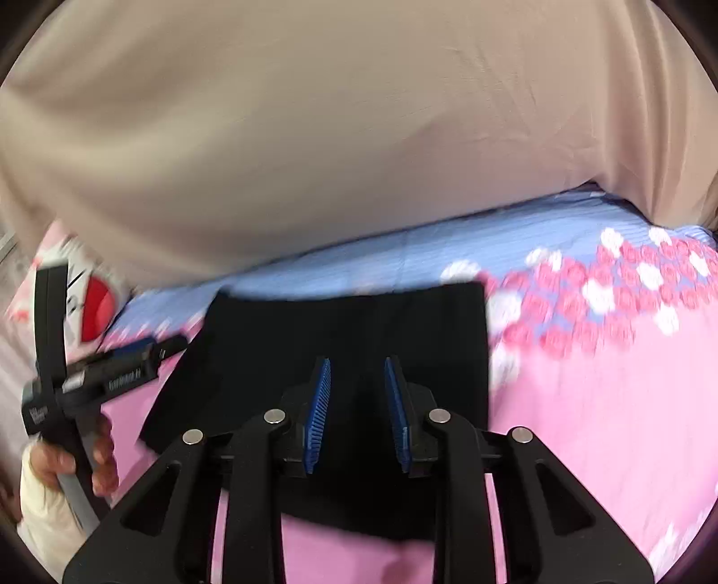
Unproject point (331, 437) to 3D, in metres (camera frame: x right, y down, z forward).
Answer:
(-0.018, 0.097, 0.170)

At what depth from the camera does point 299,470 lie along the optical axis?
6.5cm

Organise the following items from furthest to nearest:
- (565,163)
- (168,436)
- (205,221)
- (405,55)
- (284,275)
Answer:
(284,275) → (205,221) → (168,436) → (565,163) → (405,55)

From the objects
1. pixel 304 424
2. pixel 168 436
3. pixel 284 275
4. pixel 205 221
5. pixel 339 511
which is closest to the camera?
pixel 304 424

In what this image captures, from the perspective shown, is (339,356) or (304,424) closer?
(304,424)

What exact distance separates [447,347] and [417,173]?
0.128 meters

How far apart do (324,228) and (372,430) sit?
7.24 inches

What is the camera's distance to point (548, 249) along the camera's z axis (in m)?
0.215

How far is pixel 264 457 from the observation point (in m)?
0.060

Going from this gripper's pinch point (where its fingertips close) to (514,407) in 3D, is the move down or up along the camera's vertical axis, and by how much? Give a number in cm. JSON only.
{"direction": "down", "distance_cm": 3.6}

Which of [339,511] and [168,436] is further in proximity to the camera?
[168,436]

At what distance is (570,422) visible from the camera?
4.80 inches

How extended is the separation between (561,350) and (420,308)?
116mm

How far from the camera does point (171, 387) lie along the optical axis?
9.86 inches

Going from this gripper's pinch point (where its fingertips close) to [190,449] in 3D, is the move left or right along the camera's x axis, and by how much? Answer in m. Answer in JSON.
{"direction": "left", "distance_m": 0.048}

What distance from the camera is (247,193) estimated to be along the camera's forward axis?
227mm

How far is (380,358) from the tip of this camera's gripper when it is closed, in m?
0.074

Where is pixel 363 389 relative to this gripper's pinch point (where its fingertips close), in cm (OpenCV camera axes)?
(0.3, 3.0, 5.9)

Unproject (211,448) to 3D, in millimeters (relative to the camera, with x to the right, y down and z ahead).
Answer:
(-44, 47, 66)

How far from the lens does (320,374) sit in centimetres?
10.5

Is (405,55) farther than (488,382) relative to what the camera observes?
No

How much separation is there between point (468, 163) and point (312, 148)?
11.2 cm

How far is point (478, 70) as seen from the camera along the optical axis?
109mm

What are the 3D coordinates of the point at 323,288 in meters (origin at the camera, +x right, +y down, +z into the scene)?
(-0.036, -0.006, 0.298)

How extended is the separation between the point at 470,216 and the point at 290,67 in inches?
8.94

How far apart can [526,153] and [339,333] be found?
20.4 centimetres

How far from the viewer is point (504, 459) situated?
61mm
